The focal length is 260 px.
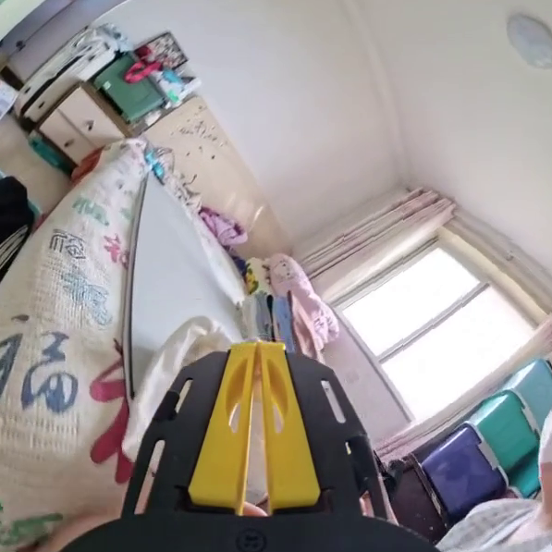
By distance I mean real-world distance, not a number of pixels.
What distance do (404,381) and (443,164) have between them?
2360mm

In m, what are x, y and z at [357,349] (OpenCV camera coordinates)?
(0.765, 0.649, 2.274)

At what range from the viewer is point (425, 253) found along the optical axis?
285.6cm

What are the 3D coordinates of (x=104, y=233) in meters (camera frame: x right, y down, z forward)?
(-0.360, -0.109, 0.487)

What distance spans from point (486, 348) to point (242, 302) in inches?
88.94

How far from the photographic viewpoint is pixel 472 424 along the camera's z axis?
103.3cm

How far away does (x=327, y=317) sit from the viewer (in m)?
1.99

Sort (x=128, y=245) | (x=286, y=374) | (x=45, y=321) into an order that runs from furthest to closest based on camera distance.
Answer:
1. (x=128, y=245)
2. (x=45, y=321)
3. (x=286, y=374)

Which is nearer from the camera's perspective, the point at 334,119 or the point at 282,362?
the point at 282,362

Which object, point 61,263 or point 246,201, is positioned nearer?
point 61,263

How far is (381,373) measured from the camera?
6.757 ft

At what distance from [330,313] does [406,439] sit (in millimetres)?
1108

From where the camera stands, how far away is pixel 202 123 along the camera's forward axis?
2089 mm

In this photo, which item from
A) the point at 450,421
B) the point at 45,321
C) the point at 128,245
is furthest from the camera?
the point at 450,421

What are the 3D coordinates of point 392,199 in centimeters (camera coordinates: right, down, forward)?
(151.3, -105.3, 322.8)

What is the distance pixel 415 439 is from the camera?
4.619 feet

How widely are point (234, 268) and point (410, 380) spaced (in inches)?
72.56

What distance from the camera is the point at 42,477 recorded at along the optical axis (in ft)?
0.36

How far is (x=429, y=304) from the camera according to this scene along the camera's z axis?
8.058ft

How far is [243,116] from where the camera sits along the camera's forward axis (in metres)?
2.26

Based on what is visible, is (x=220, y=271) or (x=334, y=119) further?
(x=334, y=119)

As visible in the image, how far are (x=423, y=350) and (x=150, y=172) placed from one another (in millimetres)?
2632

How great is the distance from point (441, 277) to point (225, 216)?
7.803ft
